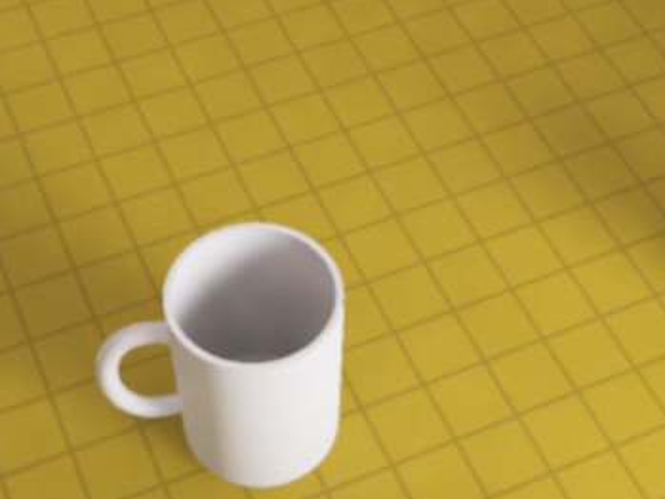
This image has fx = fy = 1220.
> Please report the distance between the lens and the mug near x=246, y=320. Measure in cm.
around 63.1 centimeters
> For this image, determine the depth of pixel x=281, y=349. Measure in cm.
around 65.1 centimeters
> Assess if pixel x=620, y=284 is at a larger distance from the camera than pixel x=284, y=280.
yes
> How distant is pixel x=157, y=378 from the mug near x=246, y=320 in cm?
around 6.2 centimeters
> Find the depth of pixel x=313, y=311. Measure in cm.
around 60.5 centimeters
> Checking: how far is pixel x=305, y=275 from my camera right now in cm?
around 58.7 centimeters
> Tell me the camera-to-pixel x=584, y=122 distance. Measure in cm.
around 77.0 centimeters
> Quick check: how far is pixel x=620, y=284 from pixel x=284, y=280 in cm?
around 21.0 centimeters
